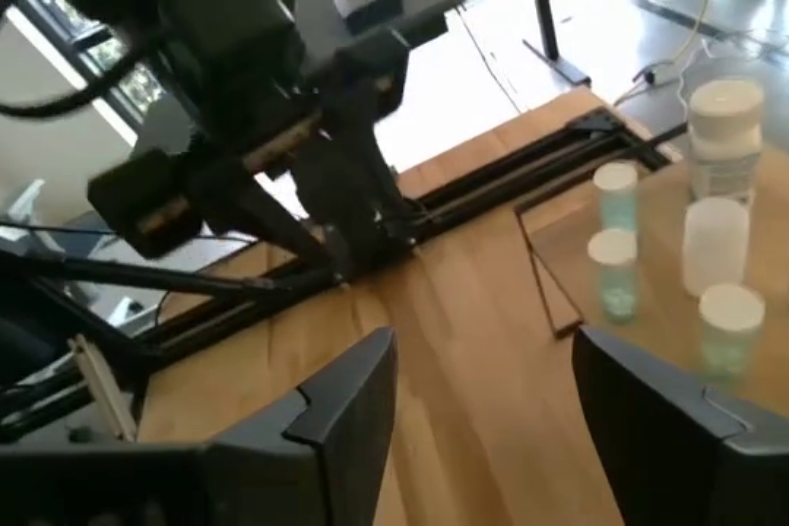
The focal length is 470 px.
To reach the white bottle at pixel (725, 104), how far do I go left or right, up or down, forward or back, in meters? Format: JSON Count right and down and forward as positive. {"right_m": 0.157, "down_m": -0.047, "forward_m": 0.203}
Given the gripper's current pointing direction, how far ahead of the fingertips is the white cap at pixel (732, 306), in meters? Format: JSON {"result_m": 0.105}
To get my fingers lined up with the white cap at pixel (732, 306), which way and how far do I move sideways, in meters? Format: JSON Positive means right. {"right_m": 0.124}
